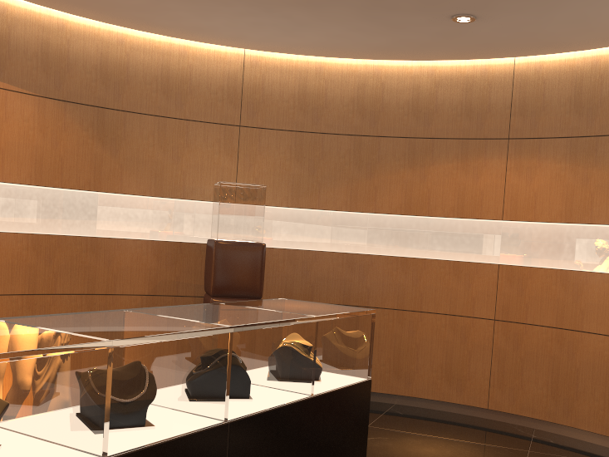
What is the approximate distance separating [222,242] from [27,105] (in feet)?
6.40

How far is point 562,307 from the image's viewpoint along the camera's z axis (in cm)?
634

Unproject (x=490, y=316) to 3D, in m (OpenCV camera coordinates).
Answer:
(1.72, 0.81, 6.74)

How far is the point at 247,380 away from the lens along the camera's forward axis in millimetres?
2925

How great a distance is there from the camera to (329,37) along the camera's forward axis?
646 centimetres

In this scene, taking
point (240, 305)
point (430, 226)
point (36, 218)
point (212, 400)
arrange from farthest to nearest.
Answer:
point (430, 226), point (36, 218), point (240, 305), point (212, 400)

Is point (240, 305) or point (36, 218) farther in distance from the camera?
point (36, 218)

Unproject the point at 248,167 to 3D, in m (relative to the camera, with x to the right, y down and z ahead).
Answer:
(-0.54, -0.59, 7.19)

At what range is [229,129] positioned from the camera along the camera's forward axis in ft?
23.5

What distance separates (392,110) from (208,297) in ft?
8.33

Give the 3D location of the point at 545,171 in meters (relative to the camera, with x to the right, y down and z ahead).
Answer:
(2.14, -0.50, 6.51)

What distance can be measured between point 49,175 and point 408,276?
3379 millimetres

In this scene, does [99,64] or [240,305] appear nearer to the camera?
[240,305]

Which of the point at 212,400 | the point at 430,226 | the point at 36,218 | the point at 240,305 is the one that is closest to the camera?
the point at 212,400

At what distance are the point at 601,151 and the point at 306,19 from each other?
2.69m

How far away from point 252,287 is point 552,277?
2630 mm

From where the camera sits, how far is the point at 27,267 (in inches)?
246

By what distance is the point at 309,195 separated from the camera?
285 inches

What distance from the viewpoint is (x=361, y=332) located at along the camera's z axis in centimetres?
377

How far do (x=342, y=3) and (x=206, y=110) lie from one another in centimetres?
206

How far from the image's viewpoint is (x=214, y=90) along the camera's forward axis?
7.10 m

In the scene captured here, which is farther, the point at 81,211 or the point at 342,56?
the point at 342,56

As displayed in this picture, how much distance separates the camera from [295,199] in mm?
7244
